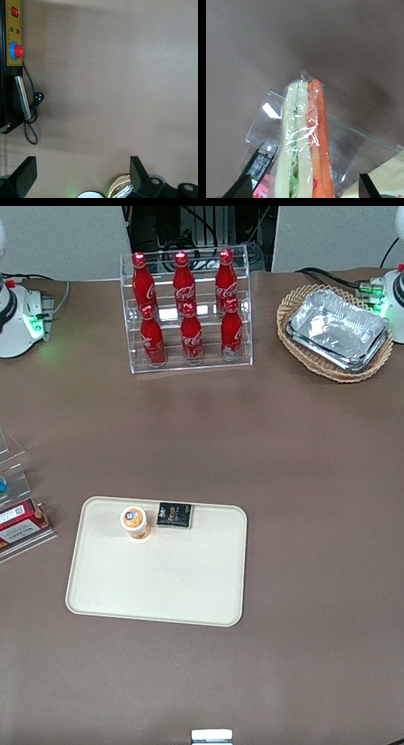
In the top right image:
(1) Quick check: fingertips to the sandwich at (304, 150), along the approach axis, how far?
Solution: 0.8 in.
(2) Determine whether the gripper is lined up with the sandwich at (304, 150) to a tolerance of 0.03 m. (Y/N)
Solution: Y.
